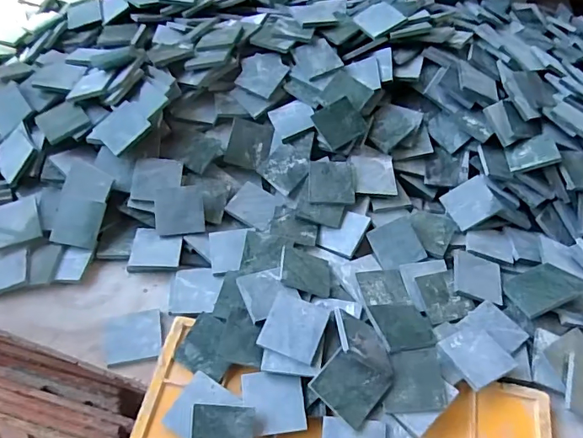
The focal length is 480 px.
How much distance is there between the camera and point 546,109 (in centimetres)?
53.1

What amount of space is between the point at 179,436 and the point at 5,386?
276mm

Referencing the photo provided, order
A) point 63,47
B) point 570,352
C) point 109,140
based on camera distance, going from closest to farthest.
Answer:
point 570,352
point 109,140
point 63,47

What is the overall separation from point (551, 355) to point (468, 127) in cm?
25.5

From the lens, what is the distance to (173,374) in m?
0.424

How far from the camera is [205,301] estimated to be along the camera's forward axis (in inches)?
18.18

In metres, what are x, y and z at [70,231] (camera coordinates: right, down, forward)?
(-0.226, 0.013, 0.493)

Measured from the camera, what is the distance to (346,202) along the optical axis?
508 millimetres

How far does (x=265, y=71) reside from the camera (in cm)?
56.1

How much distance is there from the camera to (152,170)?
0.506 m

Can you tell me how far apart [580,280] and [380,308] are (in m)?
0.202

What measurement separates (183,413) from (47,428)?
24.0 cm

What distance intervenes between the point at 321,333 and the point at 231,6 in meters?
0.501

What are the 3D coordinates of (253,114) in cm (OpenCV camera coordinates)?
(-4.5, -12.2, 56.3)

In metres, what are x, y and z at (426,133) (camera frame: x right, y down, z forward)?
(0.157, -0.099, 0.561)

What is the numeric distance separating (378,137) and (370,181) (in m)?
0.056

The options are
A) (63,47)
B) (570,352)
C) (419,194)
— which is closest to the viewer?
(570,352)

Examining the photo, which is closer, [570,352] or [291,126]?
[570,352]

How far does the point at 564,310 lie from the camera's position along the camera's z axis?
0.451 m

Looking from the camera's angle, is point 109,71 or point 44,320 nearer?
point 44,320

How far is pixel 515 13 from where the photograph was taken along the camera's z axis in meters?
0.714

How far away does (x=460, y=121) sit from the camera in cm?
54.4
